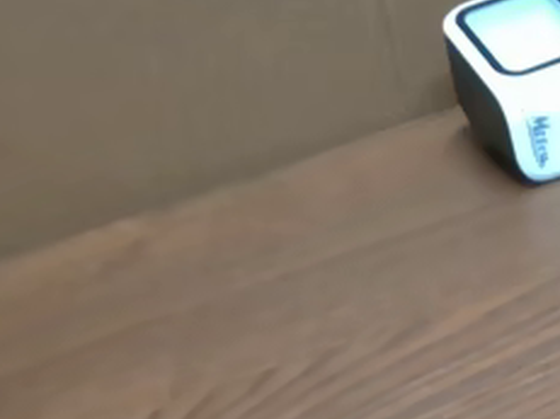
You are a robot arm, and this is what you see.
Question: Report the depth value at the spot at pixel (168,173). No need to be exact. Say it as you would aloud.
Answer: six hundred thirty-four millimetres

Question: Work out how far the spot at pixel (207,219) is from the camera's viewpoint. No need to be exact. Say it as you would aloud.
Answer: five hundred seventy-eight millimetres

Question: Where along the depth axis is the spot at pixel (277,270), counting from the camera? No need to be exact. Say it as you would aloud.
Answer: four hundred eighty-four millimetres

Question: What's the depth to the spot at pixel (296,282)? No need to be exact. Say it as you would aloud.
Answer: four hundred sixty-five millimetres

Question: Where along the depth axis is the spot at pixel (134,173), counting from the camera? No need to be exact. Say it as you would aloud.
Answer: six hundred thirty-one millimetres

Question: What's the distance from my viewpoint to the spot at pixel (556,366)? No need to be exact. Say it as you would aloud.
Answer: three hundred thirty-eight millimetres

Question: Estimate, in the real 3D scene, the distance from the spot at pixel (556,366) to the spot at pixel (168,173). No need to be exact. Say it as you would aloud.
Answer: three hundred seventy-six millimetres

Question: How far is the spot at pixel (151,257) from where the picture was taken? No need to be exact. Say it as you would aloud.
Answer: five hundred forty-nine millimetres

